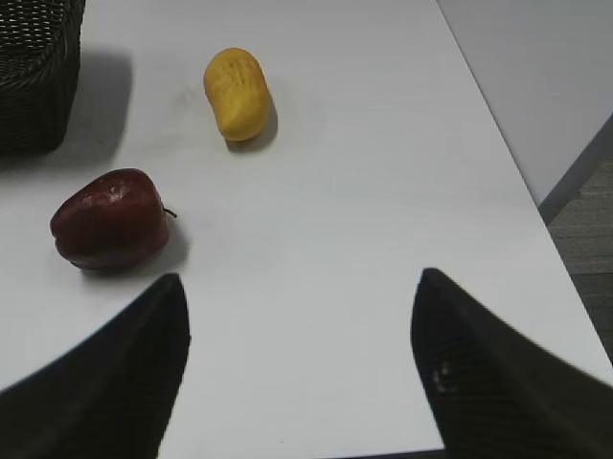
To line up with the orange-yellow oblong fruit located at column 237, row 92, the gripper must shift left.
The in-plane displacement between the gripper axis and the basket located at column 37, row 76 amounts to 20.1 centimeters to the left and 1.7 centimeters up.
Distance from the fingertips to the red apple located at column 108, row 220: 25.6 centimeters.
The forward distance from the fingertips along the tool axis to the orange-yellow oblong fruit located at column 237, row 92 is 35.0 centimeters.
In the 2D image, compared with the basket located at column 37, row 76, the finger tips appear lower.
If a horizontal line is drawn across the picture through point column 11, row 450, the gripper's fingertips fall above it.
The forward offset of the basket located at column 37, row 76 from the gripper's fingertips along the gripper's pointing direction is 28.4 centimeters.
